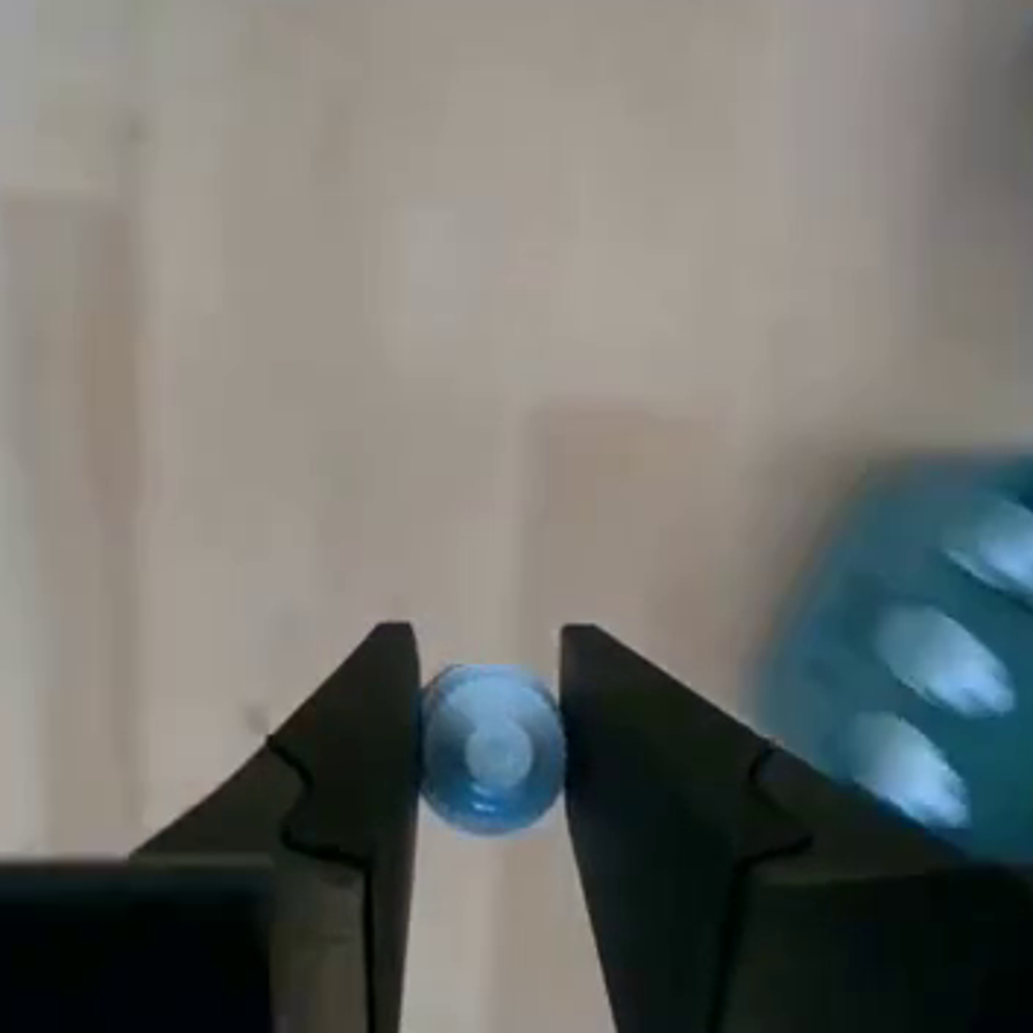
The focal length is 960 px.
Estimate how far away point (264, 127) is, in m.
0.220
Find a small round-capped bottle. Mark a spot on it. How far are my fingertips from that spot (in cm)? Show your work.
Where the fingertips would meet: at (496, 671), depth ≈ 10.9 cm
Small round-capped bottle: at (493, 750), depth ≈ 8.9 cm
Ahead = object depth − fingertip depth = 8.9 − 10.9 = -2.0 cm
Right of the fingertips ≈ -0.2 cm
Down from the fingertips ≈ 0.4 cm
Total distance = √(ahead² + right² + down²) = √((-2.0)² + (-0.2)² + 0.4²) = 2.0 cm
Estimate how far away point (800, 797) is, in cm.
6.7
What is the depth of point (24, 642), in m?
0.240
